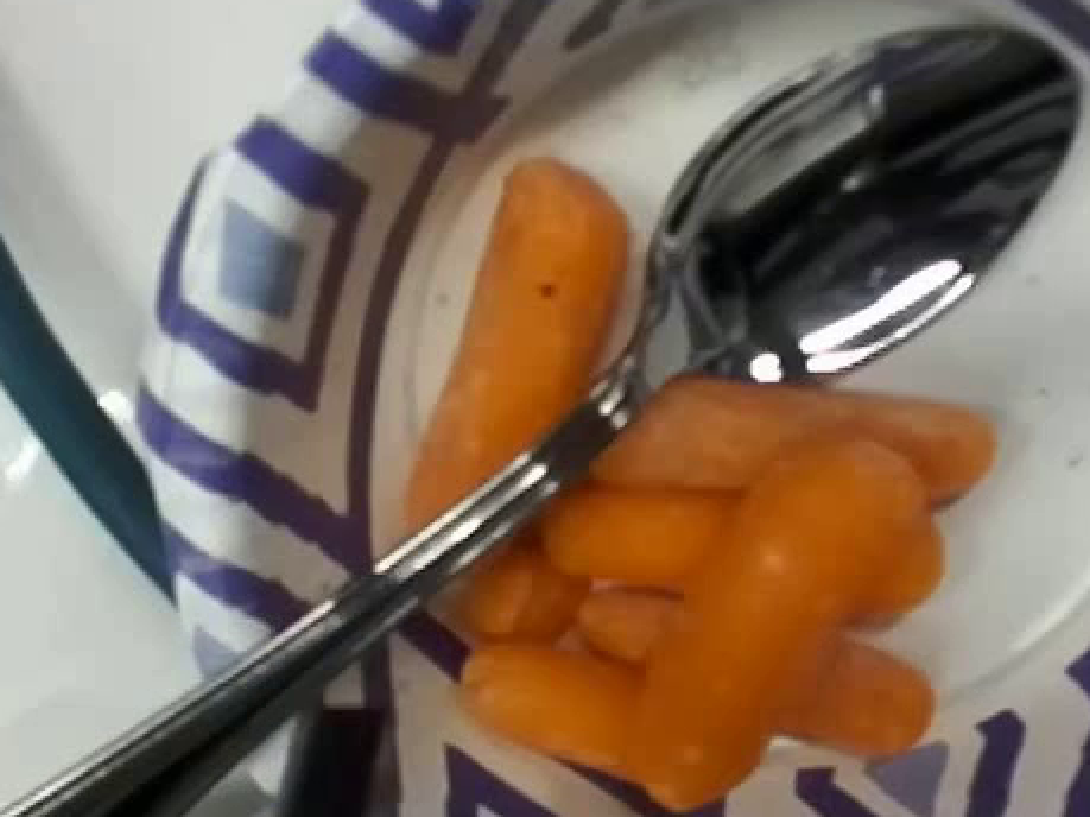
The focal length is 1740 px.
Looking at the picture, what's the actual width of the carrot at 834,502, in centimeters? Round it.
about 2 centimeters

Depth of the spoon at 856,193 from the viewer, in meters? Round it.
about 0.20 meters

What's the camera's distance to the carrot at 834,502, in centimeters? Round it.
about 20 centimeters

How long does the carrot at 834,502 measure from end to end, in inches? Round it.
about 2 inches

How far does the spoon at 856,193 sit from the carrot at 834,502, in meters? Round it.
about 0.04 meters

